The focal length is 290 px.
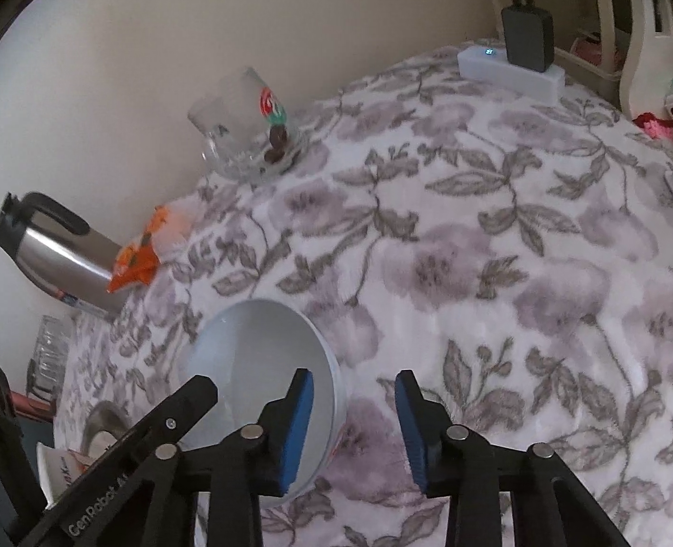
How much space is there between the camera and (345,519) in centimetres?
12.5

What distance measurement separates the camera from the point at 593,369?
0.103 meters

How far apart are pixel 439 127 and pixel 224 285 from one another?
24.3 cm

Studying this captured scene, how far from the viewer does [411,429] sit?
80mm

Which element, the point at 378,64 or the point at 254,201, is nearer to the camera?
the point at 254,201

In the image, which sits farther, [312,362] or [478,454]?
[312,362]

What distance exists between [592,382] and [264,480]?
0.522 feet

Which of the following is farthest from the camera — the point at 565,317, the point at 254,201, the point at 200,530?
the point at 254,201

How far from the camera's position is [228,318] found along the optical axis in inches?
6.57

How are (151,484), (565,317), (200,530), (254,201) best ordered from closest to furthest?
(151,484), (565,317), (200,530), (254,201)

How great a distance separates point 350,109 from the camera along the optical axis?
11.86 inches

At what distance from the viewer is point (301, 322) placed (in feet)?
0.469

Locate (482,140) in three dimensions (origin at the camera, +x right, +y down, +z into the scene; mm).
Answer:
(118, -113, 201)

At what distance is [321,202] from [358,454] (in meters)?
0.194

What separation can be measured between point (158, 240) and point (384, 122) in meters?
0.285

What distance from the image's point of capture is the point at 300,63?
1.080ft

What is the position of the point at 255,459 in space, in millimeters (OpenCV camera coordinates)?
(-23, 49, 65)

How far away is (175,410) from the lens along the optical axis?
0.111 metres

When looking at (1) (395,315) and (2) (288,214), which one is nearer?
(1) (395,315)

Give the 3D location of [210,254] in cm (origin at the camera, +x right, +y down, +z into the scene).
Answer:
(-13.4, -2.2, 29.0)

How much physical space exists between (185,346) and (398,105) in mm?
324

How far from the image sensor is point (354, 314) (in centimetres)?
18.4

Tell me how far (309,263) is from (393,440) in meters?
0.137
